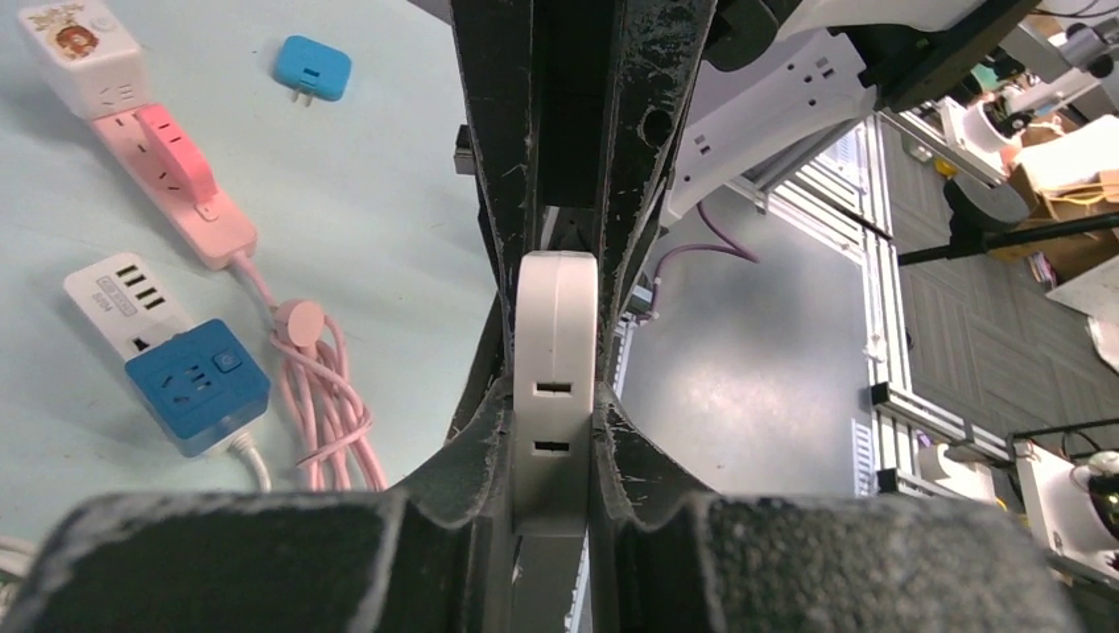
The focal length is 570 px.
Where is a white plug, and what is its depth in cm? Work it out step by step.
Pixel: (83, 46)
Endpoints: (45, 77), (128, 34)
Apparent span = sqrt((128 - 45)**2 + (77 - 34)**2) = 93 px
Real span ~ 6.5 cm
Distance from the camera = focal length * real span / apparent span = 570 * 6.5 / 93 = 39.8 cm
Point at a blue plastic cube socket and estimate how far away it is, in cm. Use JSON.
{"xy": [199, 379], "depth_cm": 34.9}
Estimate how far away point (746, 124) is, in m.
0.454
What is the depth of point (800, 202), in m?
0.885
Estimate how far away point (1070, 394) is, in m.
2.678
